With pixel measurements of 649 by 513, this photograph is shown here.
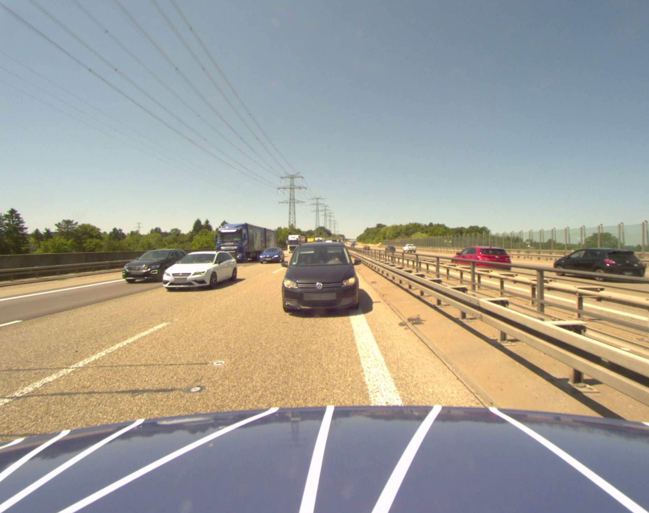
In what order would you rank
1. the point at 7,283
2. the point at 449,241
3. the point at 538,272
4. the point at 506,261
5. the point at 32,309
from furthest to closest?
1. the point at 449,241
2. the point at 7,283
3. the point at 506,261
4. the point at 538,272
5. the point at 32,309

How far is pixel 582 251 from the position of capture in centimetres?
2983

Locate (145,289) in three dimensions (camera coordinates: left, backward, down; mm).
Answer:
(7383, -13315, 1361)

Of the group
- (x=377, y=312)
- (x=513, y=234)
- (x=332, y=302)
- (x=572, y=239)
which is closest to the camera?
(x=332, y=302)

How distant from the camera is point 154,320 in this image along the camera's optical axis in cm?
763

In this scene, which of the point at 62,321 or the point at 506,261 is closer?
the point at 62,321

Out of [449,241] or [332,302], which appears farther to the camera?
[449,241]

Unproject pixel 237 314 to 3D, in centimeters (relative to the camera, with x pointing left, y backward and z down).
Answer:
(215, -796, 144)

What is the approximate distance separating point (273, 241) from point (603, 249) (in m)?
36.3

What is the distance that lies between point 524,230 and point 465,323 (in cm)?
4242

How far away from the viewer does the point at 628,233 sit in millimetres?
24954

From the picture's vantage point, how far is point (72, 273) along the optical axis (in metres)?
20.7

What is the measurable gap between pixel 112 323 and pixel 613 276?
18097 mm

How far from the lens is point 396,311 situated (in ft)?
24.4

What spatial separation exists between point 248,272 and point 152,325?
507 inches

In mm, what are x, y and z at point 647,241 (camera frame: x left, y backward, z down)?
(-24626, -23561, -1174)

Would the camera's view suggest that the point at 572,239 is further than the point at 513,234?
No

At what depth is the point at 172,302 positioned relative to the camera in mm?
10145

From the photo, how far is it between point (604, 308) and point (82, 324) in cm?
1043

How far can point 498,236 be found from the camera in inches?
1790

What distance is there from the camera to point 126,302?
33.8ft

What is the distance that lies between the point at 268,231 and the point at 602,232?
115ft

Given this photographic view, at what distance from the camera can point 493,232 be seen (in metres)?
47.5
